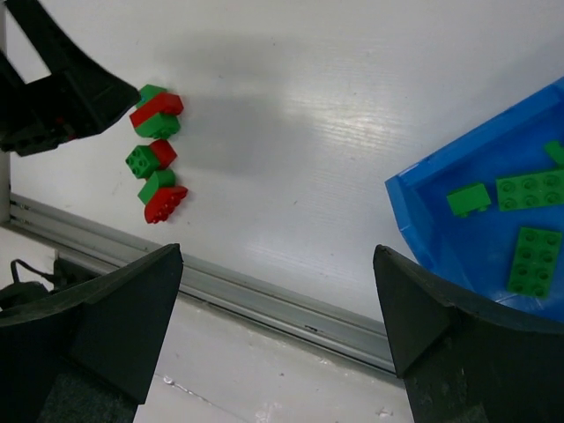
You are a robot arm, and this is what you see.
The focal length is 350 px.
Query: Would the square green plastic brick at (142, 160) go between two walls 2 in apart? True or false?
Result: True.
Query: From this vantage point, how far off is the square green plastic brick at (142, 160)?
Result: 17.1 in.
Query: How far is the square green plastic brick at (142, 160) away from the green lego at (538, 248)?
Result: 17.2 in.
